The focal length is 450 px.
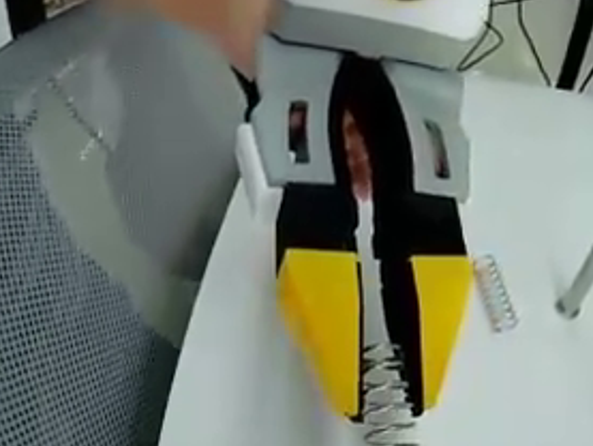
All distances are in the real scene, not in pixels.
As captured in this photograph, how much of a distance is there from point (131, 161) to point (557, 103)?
1.516 feet

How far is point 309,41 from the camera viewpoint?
0.157 meters

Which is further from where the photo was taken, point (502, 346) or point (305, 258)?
point (502, 346)

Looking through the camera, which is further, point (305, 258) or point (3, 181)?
point (3, 181)

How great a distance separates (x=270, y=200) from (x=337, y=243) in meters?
0.026

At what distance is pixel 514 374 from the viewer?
8.60 inches

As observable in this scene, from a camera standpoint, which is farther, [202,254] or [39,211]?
[202,254]

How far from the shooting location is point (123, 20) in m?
0.298

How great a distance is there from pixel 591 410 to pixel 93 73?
14.51 inches

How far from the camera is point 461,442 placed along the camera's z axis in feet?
0.633

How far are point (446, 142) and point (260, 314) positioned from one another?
6.14 inches

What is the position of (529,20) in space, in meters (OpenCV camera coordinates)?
(0.485, -0.462, 0.832)

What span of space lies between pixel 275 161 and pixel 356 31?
0.184 feet

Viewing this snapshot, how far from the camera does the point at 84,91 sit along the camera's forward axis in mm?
266

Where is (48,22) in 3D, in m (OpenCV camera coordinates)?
(-0.164, -0.130, 0.240)

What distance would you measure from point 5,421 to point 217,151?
0.266 m

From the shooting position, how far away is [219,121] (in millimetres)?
385

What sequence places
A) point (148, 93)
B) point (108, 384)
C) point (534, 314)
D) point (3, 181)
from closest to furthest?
point (3, 181) → point (108, 384) → point (534, 314) → point (148, 93)

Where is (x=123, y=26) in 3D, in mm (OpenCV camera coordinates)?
(-133, -146, 299)

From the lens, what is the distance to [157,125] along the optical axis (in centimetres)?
32.1

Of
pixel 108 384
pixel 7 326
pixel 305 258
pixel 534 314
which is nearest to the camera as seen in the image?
pixel 305 258

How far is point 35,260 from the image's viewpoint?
0.696ft

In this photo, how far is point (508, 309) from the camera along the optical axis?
0.246 m
